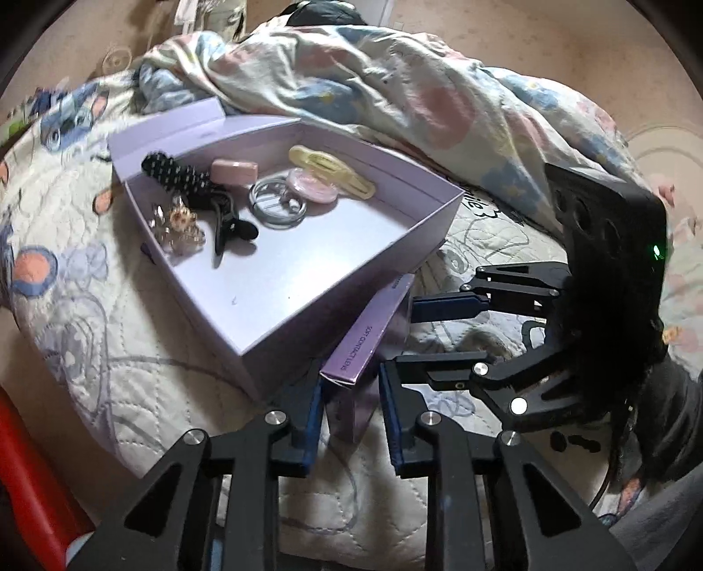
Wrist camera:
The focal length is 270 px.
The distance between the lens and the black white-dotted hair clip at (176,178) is 18.1 centimeters.
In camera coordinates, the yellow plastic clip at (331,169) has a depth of 26.4 centimeters.
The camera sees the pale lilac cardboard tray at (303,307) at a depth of 10.8 centimeters.
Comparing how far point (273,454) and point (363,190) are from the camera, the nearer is point (273,454).
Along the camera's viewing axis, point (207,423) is 11.3 centimeters out.
